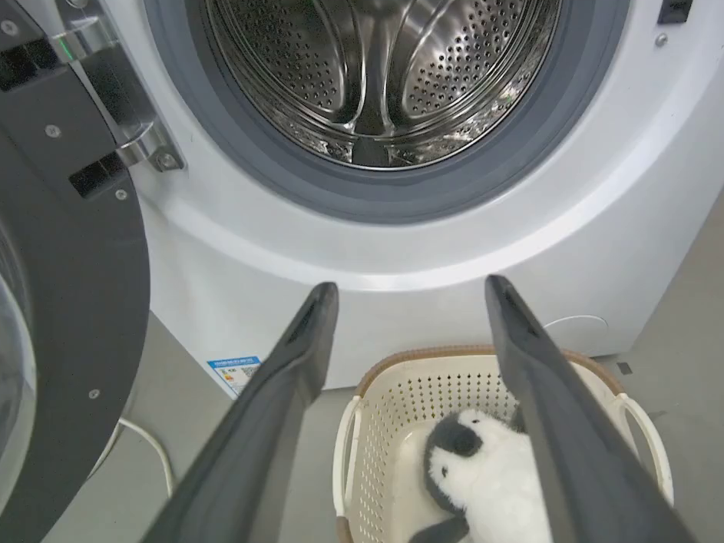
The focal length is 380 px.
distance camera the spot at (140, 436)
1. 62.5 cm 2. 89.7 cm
1
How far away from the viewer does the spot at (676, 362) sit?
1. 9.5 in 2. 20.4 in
2
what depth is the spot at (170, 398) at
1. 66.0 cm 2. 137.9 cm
1
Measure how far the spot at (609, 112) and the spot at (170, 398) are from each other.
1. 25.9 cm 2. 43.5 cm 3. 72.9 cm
3
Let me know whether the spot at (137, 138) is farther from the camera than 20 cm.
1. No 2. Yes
2
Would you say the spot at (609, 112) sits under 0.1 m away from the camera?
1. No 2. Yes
1
